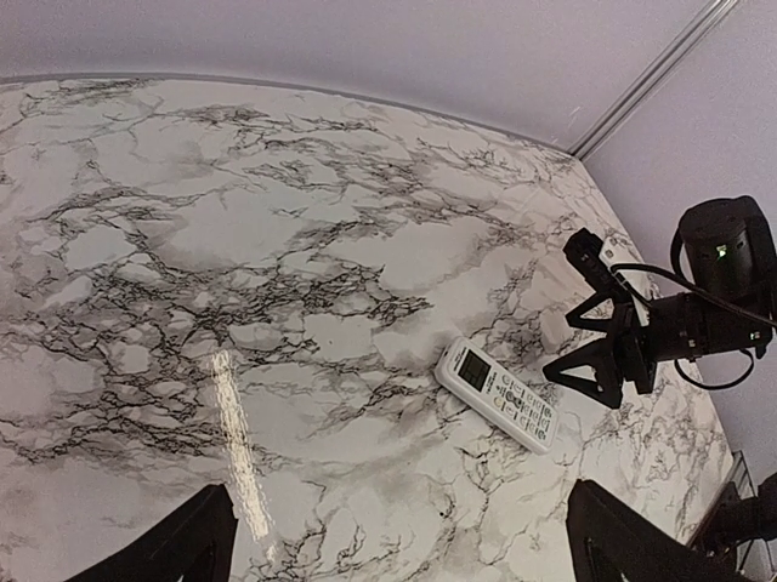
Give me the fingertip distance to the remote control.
About 25.5 cm.
